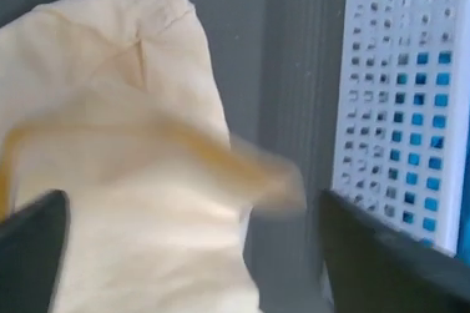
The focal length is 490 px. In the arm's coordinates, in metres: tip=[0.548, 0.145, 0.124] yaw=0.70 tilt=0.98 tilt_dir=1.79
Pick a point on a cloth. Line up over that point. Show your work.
Cloth: at (89, 100)
Going straight down, the gripper lands at: (105, 175)
Offset right in the image ≈ -0.002 m
Offset up in the image ≈ 0.030 m
Image right, in the arm's axes = (cos(yaw), sin(yaw)) = (cos(0.70), sin(0.70)) = (0.765, 0.644)
Image up, in the arm's axes = (-sin(yaw), cos(yaw)) = (-0.644, 0.765)
Move = offset right × image right + offset up × image up = -0.002 × (0.765, 0.644) + 0.030 × (-0.644, 0.765) = (-0.021, 0.022) m
Target = tip + move = (0.548, 0.145) + (-0.021, 0.022) = (0.527, 0.167) m
Length of the move = √((-0.021)² + 0.022²) = 0.030 m
Lined up to begin with (within 0.02 m)? 0.030 ≥ 0.02, so no
